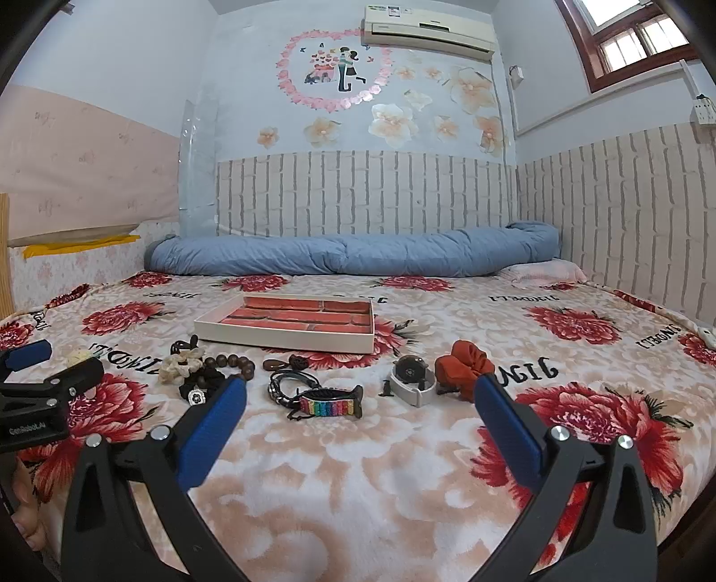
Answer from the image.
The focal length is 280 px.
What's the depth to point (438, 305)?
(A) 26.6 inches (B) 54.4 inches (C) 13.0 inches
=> A
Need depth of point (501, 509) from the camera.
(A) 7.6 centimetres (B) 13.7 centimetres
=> B
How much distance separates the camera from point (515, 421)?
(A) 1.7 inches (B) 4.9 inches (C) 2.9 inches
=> C
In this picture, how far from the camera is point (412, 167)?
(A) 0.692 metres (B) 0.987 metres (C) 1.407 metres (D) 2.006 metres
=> C
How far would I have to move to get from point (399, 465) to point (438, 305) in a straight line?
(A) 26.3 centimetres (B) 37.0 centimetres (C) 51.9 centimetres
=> C
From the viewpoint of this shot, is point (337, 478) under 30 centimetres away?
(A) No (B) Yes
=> B
